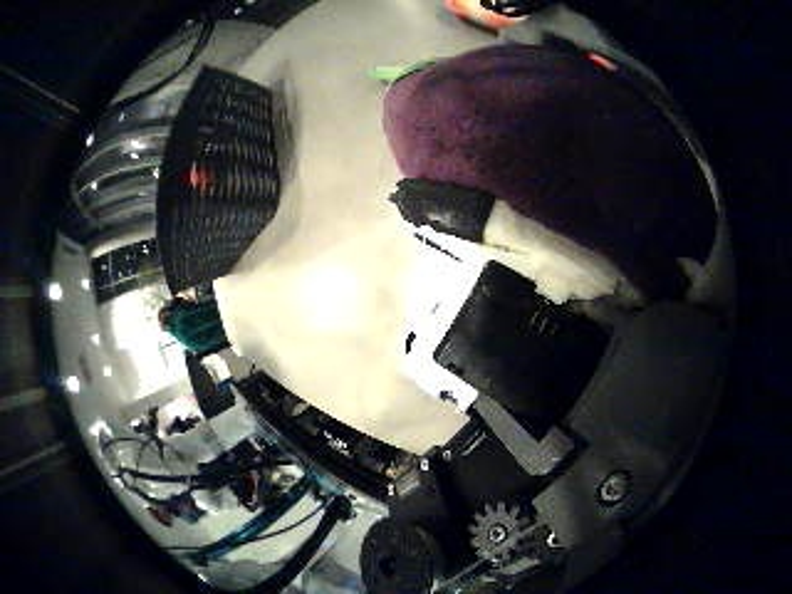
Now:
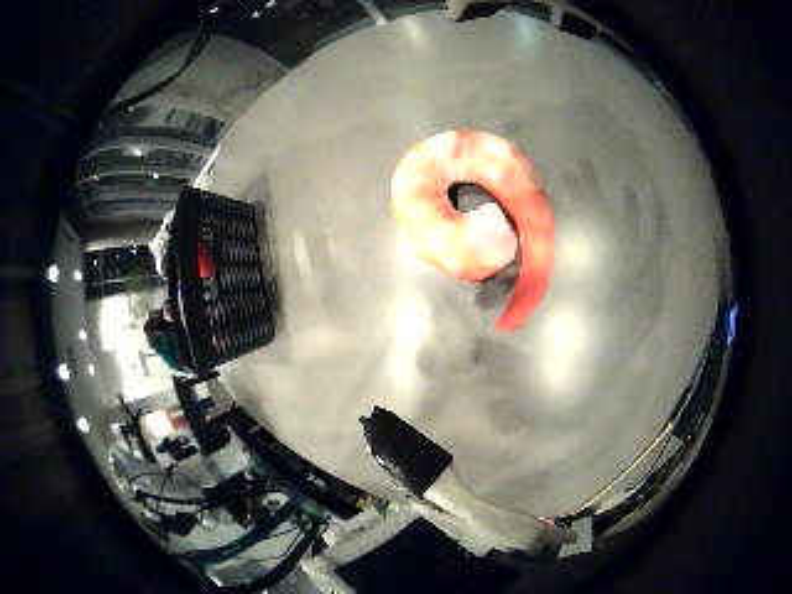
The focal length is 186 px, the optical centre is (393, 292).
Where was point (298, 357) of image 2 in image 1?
[310, 211]
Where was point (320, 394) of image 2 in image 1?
[342, 262]
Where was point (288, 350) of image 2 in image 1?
[297, 210]
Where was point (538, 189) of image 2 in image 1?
out of view
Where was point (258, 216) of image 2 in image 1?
[275, 94]
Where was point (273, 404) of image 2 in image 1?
[275, 328]
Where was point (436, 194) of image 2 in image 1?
out of view
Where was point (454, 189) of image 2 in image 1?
out of view
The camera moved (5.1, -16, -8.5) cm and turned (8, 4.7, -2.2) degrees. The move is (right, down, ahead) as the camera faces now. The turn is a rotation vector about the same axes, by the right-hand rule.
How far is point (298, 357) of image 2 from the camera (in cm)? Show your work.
Same point in image 1: (310, 211)
Lens distortion: too large to triangulate
Depth ≈ 25.6 cm
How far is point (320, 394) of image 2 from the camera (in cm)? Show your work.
Same point in image 1: (342, 262)
Lens distortion: too large to triangulate
Depth ≈ 24.7 cm
